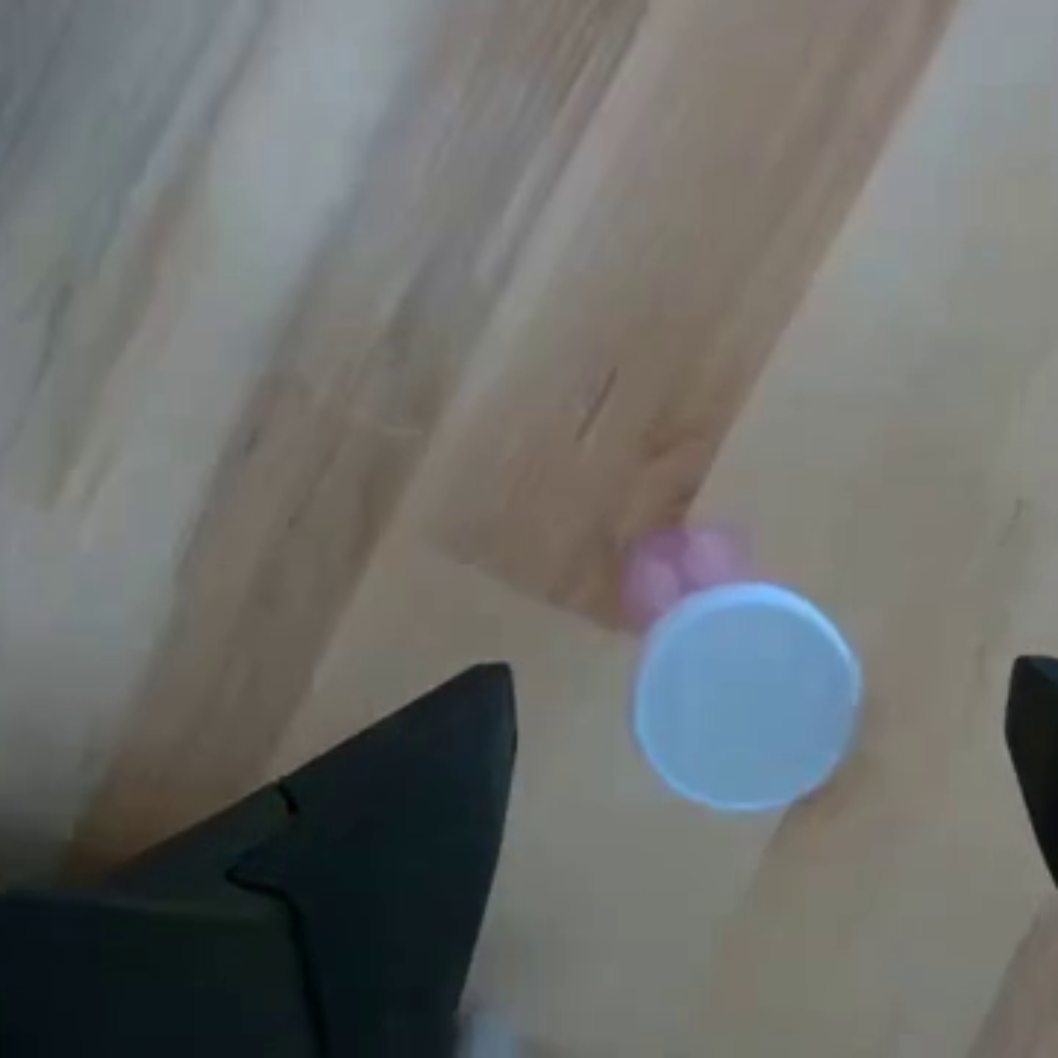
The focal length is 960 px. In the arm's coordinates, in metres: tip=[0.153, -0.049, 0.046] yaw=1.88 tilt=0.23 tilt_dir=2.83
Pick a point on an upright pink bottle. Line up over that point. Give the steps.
Upright pink bottle: at (742, 692)
Going straight down, the gripper lands at: (762, 704)
Gap right in the image ~ -0.004 m
Gap up in the image ~ 0.002 m
Image right, in the arm's axes = (cos(yaw), sin(yaw)) = (cos(1.88), sin(1.88)) = (-0.304, 0.953)
Image up, in the arm's axes = (-sin(yaw), cos(yaw)) = (-0.953, -0.304)
Move = gap right * image right + gap up * image up = -0.004 * (-0.304, 0.953) + 0.002 * (-0.953, -0.304) = (-0.001, -0.004) m
New position = tip + move = (0.153, -0.049) + (-0.001, -0.004) = (0.152, -0.053) m
Distance to move = sqrt((-0.001)**2 + (-0.004)**2) = 0.004 m
Already lined up (within 0.02 m)? 0.004 < 0.02, so yes
